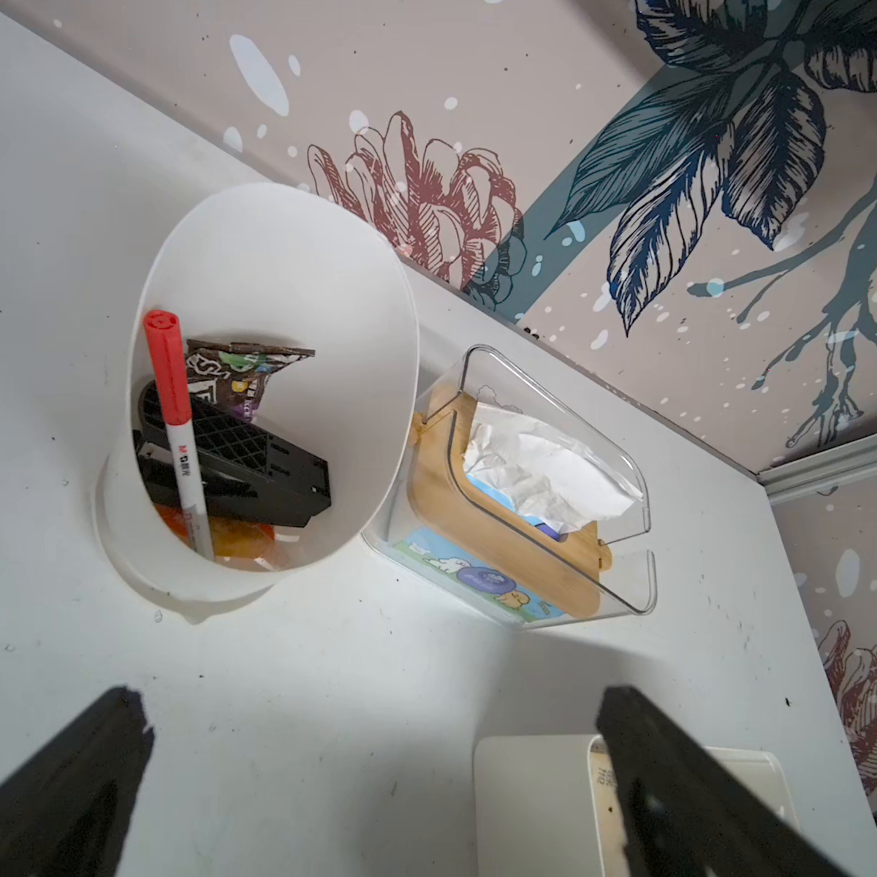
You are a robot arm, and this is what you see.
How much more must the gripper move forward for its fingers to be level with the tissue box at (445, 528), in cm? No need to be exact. 18
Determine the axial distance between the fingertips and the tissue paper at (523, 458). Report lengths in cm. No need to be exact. 22
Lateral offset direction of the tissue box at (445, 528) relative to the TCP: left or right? right
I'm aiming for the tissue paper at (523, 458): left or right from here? right
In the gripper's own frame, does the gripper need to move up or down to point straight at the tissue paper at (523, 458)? down
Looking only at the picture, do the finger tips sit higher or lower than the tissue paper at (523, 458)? lower
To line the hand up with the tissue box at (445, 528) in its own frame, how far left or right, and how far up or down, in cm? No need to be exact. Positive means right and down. [4, 10]
